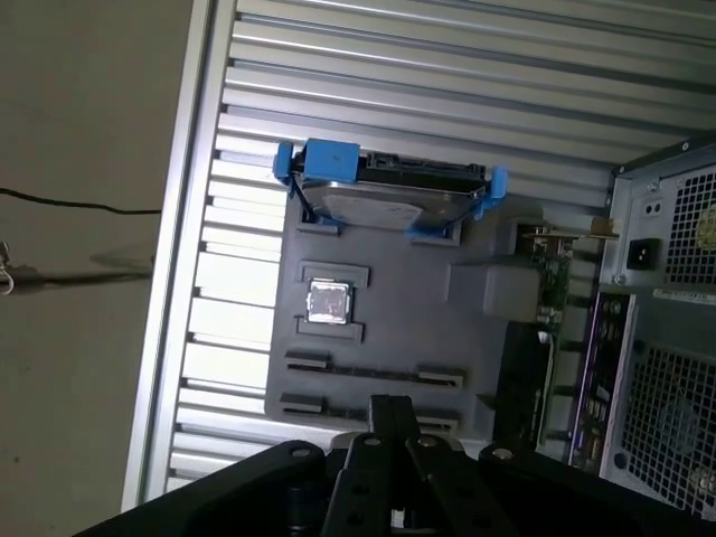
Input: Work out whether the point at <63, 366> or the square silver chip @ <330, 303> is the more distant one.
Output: The point at <63, 366>
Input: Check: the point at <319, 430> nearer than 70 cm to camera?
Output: Yes
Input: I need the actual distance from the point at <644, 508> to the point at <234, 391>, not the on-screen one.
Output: 33.8 cm
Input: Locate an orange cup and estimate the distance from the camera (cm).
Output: Not in this picture
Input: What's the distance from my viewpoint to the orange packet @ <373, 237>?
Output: No orange packet in view
